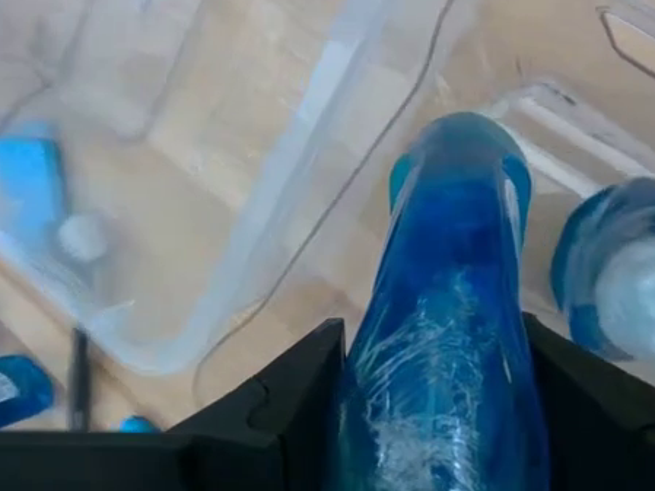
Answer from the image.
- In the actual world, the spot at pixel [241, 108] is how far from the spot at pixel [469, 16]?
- 0.165 meters.
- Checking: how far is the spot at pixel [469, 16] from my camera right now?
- 0.272 meters.
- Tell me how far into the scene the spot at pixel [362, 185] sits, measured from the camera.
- 0.308 meters.
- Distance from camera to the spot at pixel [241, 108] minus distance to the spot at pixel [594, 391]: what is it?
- 0.279 meters.
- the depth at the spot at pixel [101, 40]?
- 0.397 meters.
